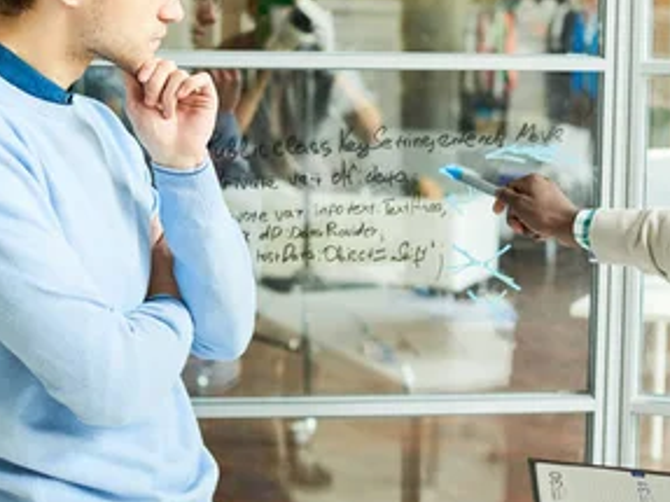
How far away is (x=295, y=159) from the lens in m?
2.17

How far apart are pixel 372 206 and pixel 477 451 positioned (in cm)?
46

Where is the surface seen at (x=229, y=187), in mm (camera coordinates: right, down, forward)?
(-168, -102, 2177)

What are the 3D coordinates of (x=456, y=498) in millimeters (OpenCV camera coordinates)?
(210, 428, 2321)

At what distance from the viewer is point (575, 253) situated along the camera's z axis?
2.20 meters

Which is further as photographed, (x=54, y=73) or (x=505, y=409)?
(x=505, y=409)

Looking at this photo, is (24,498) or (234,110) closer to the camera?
(24,498)

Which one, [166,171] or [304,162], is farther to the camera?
[304,162]

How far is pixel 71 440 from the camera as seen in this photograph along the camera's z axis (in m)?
1.46

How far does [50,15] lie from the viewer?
148 cm

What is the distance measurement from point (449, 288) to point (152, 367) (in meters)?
0.88

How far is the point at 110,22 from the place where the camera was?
1.49 metres

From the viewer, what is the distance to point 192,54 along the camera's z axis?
6.94ft

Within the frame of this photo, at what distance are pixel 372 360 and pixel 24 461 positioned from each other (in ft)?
2.91

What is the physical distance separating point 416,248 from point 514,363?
26cm

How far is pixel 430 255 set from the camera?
2208 mm

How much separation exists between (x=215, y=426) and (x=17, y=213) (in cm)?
97

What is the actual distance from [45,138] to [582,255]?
40.9 inches

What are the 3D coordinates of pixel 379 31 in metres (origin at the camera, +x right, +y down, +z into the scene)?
(0.07, -0.35, 2.15)

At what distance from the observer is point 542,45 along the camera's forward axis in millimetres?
2136

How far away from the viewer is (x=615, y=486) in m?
1.33
